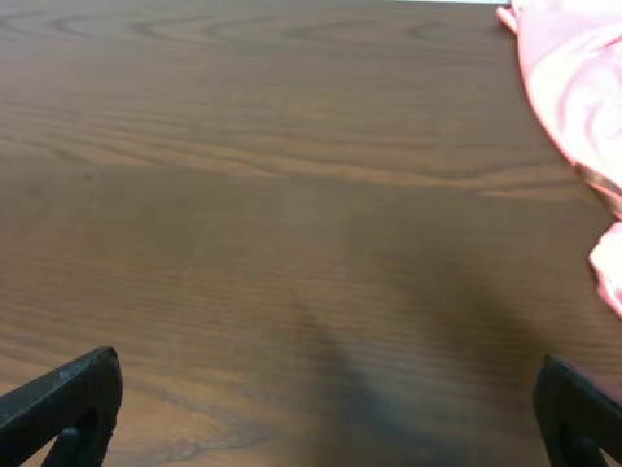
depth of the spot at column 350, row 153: 34 centimetres
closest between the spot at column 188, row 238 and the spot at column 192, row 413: the spot at column 192, row 413
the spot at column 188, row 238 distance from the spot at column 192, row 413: 12 centimetres
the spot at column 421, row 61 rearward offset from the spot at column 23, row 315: 17 centimetres
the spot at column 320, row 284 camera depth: 26 centimetres
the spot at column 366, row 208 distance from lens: 30 centimetres
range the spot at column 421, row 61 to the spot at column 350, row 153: 17 centimetres
